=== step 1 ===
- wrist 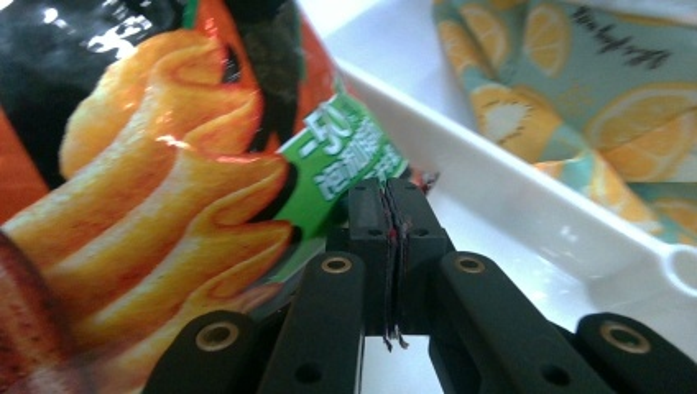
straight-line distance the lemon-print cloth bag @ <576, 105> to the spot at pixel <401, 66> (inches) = 3.7
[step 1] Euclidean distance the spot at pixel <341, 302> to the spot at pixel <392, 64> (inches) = 6.4
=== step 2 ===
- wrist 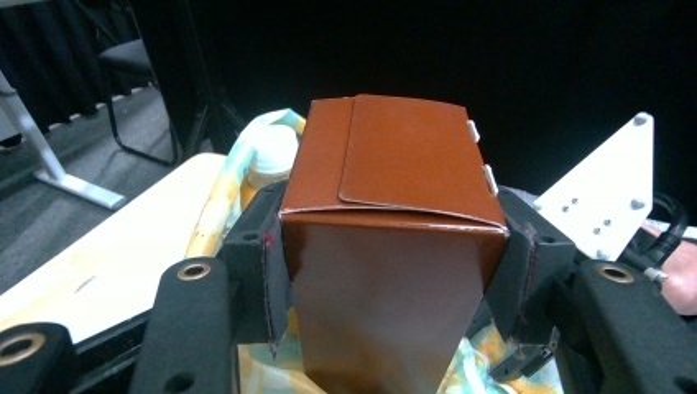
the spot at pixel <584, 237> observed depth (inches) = 7.8
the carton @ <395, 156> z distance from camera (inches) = 3.8
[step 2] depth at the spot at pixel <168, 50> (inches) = 46.5
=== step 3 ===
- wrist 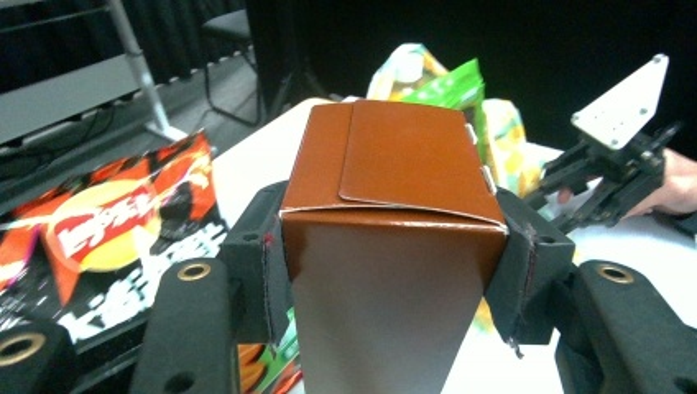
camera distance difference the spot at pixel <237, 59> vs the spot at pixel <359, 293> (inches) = 91.3
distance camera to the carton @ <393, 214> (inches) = 3.1
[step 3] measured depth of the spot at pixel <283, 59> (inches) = 58.4
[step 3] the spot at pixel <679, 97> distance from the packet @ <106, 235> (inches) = 52.8
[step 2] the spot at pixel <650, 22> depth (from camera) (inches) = 32.2
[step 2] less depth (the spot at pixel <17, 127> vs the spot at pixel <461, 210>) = spot at pixel <461, 210>
